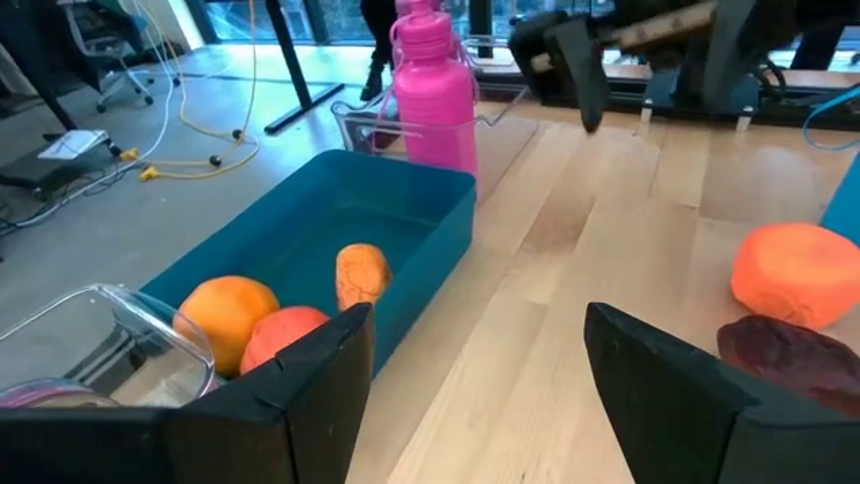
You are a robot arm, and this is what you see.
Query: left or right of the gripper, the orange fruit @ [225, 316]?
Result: left
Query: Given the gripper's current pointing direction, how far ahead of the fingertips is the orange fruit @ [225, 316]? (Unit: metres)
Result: ~0.159 metres
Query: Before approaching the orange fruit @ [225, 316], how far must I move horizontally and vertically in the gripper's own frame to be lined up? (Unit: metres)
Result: left: 0.150 metres / down: 0.087 metres
